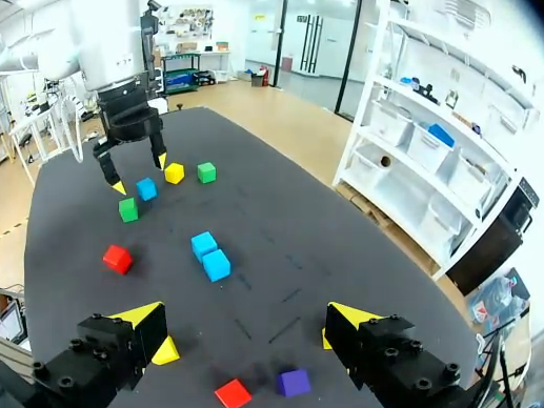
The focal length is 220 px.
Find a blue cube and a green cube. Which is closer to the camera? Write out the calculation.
Blue cube: at (216, 262), depth ≈ 30.1 cm
Green cube: at (206, 169), depth ≈ 44.3 cm
Comparison: 30.1 < 44.3
Closer: blue cube
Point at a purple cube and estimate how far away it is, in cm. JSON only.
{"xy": [293, 383], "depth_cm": 20.1}
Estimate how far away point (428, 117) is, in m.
1.105
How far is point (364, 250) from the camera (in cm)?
37.8
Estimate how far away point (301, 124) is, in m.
2.480
